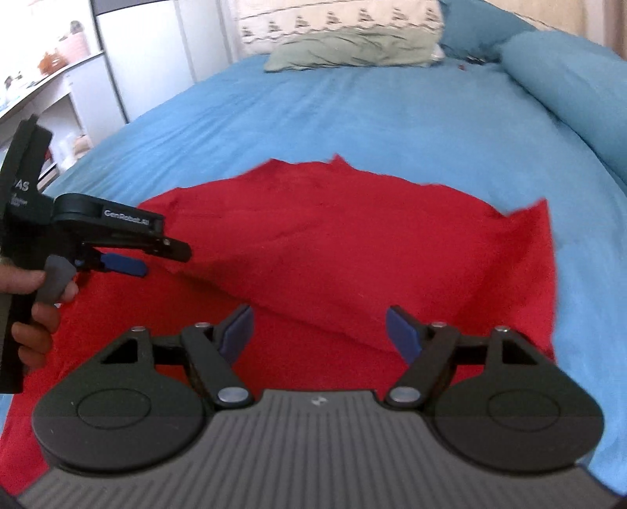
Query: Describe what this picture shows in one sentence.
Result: A red cloth or garment lies on a bed with blue bedding and pillows, with a black gripper in the foreground and a hand holding another gripper-like device at the left.
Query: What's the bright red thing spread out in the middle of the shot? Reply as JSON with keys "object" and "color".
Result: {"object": "piece of fabric or garment", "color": "red"}
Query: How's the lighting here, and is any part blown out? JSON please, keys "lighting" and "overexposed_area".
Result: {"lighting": "bright", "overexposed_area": "upper left"}
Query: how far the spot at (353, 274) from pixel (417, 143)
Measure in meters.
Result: 0.266
